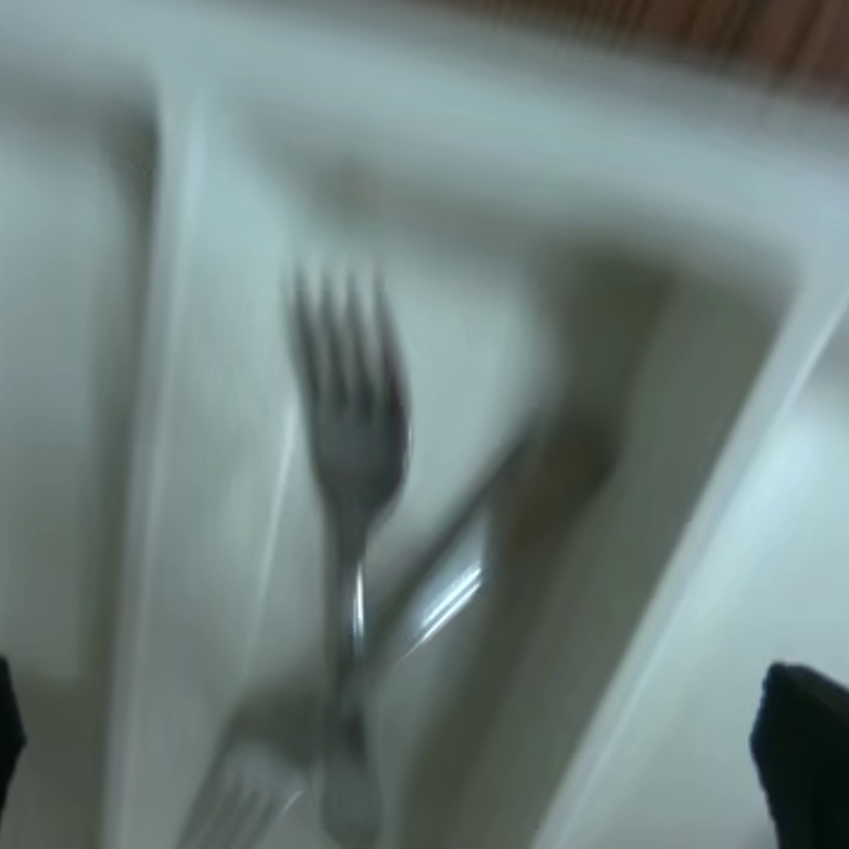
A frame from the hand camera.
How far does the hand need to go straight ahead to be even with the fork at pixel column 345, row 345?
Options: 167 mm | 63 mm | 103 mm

103 mm

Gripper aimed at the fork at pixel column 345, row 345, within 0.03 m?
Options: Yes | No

Yes

